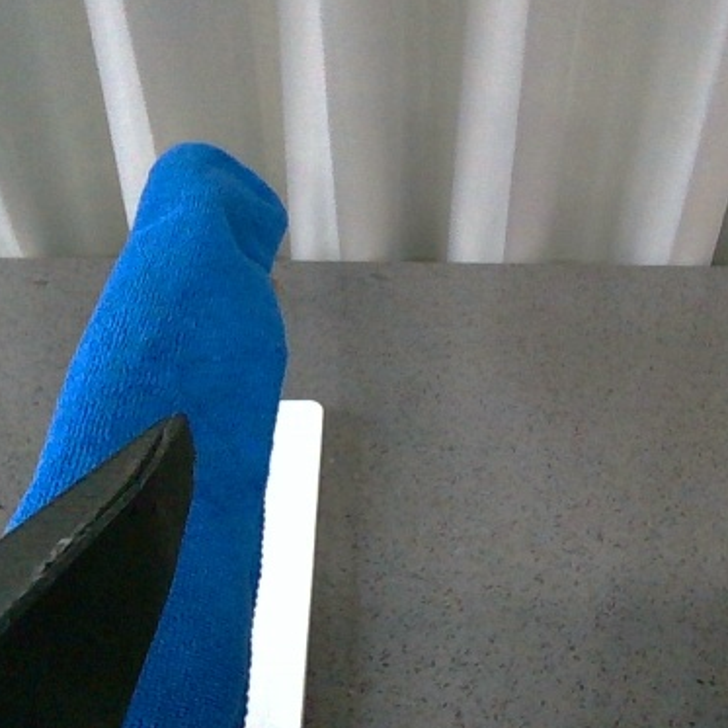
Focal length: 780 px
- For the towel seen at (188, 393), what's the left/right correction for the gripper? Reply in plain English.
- Measured left/right from the fingertips, the towel seen at (188, 393) sits 69mm left.
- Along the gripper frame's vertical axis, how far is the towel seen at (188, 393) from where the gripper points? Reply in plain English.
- The gripper's vertical error to the towel seen at (188, 393), expressed in its own frame, is 51mm down.
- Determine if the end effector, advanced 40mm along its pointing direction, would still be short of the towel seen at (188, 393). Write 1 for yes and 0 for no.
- 1
